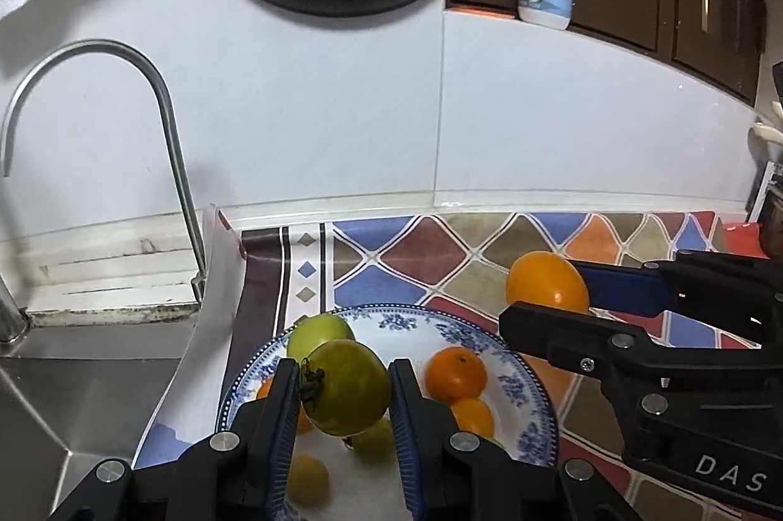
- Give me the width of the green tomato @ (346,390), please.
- 0.027 m
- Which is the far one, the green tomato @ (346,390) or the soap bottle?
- The soap bottle
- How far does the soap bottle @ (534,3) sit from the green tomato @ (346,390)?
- 0.408 m
